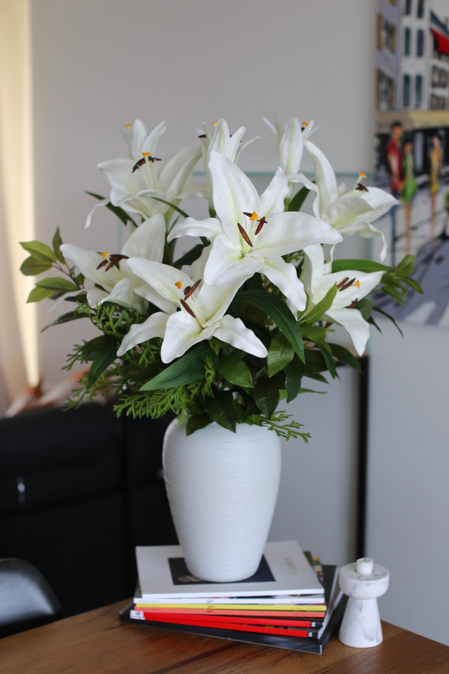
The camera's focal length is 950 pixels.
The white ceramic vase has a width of 13.5 centimeters.
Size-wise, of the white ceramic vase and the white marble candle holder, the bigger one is the white ceramic vase.
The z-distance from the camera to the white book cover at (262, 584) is 121.0 centimeters.
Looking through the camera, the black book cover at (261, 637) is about 117.2 centimeters away.
